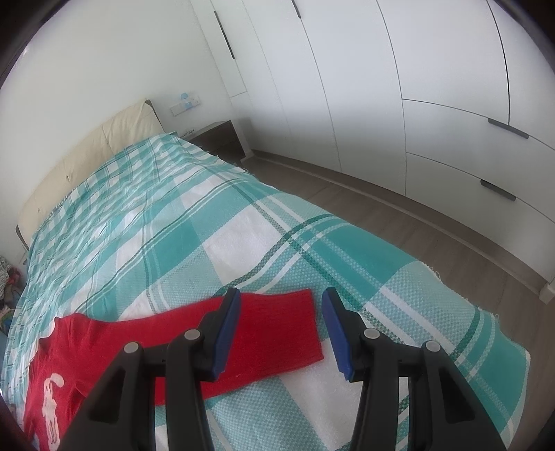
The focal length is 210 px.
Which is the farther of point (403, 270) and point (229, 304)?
point (403, 270)

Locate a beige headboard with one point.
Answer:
(86, 163)

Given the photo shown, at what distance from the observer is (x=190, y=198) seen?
0.352 meters

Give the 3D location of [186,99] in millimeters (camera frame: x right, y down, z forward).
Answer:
(-766, -1139, 1355)

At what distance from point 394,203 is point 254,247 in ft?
2.916

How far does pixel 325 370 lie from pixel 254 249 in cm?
13.7

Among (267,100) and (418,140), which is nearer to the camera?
(418,140)

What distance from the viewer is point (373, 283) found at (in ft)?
0.520

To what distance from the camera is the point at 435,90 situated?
40.6cm

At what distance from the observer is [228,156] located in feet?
4.993

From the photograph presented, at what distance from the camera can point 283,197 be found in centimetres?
26.5

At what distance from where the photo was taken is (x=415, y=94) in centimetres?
47.5

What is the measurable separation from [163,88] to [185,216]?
1.647 metres

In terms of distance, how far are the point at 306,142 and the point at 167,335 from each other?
120.9 cm

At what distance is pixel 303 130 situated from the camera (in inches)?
43.36

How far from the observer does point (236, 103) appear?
1512mm

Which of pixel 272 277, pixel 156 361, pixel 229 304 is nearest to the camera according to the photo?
pixel 156 361

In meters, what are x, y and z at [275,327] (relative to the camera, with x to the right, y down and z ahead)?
(-0.004, 0.071, 0.163)
